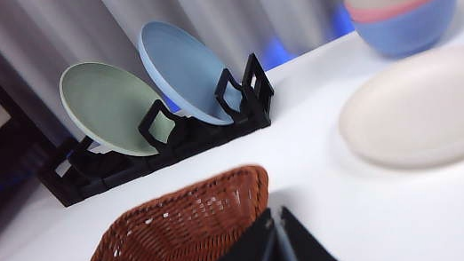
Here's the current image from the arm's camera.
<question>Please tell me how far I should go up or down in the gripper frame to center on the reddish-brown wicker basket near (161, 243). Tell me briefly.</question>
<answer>Nudge it 20.5 cm down.</answer>
